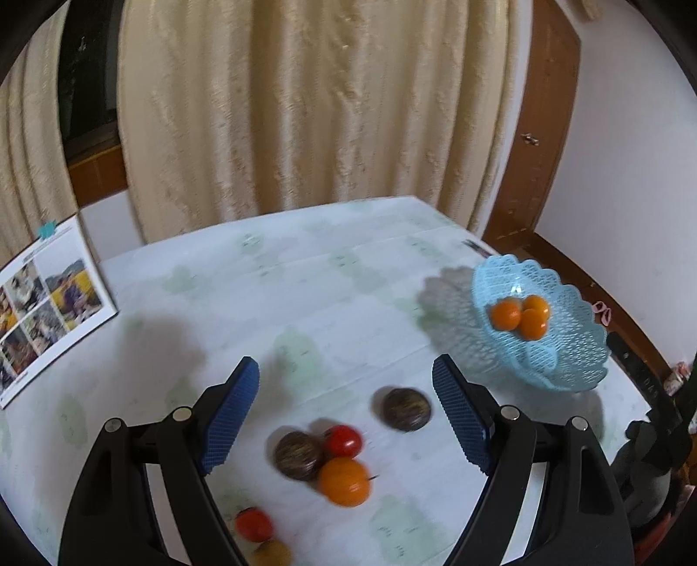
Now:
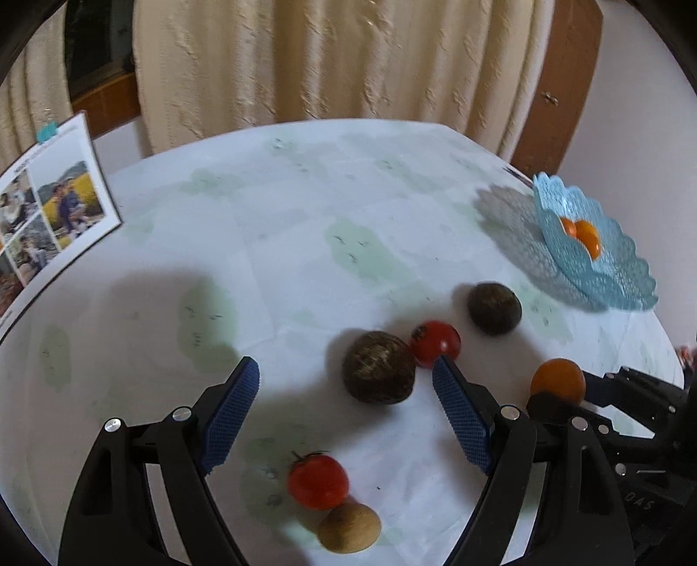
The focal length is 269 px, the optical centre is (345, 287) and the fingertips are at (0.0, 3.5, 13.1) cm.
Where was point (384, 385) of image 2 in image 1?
[297, 472]
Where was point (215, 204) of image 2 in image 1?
[189, 306]
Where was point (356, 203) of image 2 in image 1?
[304, 310]
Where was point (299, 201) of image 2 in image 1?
[257, 309]
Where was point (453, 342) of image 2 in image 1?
[355, 442]
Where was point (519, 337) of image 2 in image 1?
[429, 433]
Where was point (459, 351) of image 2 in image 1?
[361, 448]
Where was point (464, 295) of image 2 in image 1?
[380, 400]
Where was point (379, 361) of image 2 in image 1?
[294, 455]
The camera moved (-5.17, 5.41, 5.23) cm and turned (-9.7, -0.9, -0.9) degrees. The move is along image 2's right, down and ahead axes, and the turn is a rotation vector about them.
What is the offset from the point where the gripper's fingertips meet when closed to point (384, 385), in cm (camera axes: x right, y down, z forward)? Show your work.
In image 1: (297, 472)
Lens distortion: too large to triangulate
Depth by eye ~ 12.1 cm
Right of the camera ~ 1.8 cm
Down from the camera ~ 4.7 cm
From the fingertips = (right, down, depth) - fingertips = (1.8, 4.7, 12.1) - (0.0, 3.5, 13.1) = (1.8, 1.2, -1.0) cm
Would closing now pinch that exact spot? yes
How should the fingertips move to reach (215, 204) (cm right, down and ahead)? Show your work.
In image 1: (189, 306)
Lens distortion: too large to triangulate
Depth by eye ~ 23.1 cm
Right of the camera ~ -12.6 cm
Down from the camera ~ -8.1 cm
From the fingertips = (right, down, depth) - fingertips = (-12.6, -8.1, 23.1) - (0.0, 3.5, 13.1) = (-12.6, -11.6, 10.0) cm
Would closing now pinch that exact spot? no
